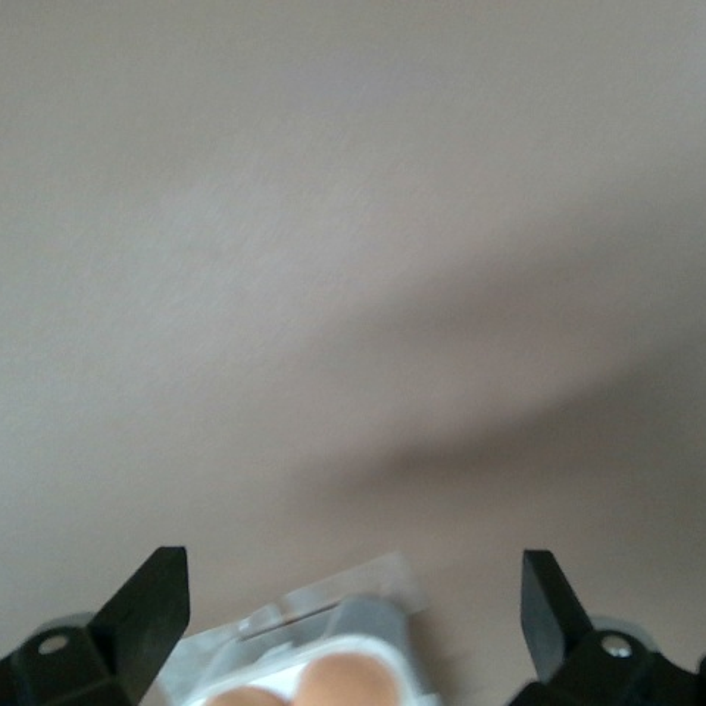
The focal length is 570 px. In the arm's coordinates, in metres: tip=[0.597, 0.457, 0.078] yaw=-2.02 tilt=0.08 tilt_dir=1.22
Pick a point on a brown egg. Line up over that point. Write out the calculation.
Brown egg: at (346, 677)
Spot straight below the gripper: (384, 472)
Error right in the image ~ -0.012 m
Error up in the image ~ -0.070 m
Image right, in the arm's axes = (cos(yaw), sin(yaw)) = (cos(-2.02), sin(-2.02)) = (-0.434, -0.901)
Image up, in the arm's axes = (-sin(yaw), cos(yaw)) = (0.901, -0.434)
Move = error right * image right + error up * image up = -0.012 * (-0.434, -0.901) + (-0.070) * (0.901, -0.434) = (-0.058, 0.041) m
New position = tip + move = (0.597, 0.457) + (-0.058, 0.041) = (0.539, 0.498) m
Distance to move = sqrt((-0.058)**2 + 0.041**2) = 0.071 m
Lined up before moving (within 0.02 m)? 0.071 >= 0.02, so no
